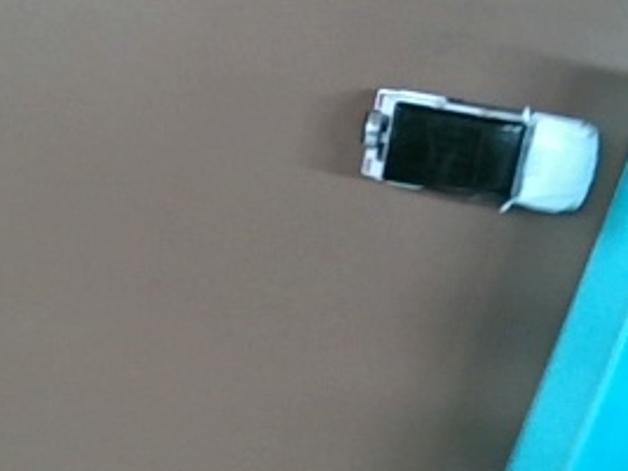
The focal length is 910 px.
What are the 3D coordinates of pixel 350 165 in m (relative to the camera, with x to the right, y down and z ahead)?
(0.020, -0.041, 0.529)

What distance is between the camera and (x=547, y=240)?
54.2cm

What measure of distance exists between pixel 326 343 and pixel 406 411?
6.6cm

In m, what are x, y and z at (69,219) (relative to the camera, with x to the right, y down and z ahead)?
(-0.147, -0.010, 0.535)

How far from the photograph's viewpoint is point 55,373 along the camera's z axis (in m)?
0.557

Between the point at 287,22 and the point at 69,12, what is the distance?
12.4 cm

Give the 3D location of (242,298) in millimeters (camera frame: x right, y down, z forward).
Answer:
(-44, 38, 547)

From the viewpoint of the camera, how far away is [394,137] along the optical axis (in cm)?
48.7

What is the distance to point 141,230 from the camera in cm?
53.7

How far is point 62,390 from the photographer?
22.03 inches

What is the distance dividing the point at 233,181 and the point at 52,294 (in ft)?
0.431

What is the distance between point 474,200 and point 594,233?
8.0cm

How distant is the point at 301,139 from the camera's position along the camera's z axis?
0.525 m

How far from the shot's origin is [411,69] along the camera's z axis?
0.517 metres

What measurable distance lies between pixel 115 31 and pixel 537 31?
238 millimetres

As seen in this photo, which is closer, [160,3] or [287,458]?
[160,3]

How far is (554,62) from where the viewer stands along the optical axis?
518mm

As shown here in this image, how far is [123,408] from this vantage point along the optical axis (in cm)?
56.2
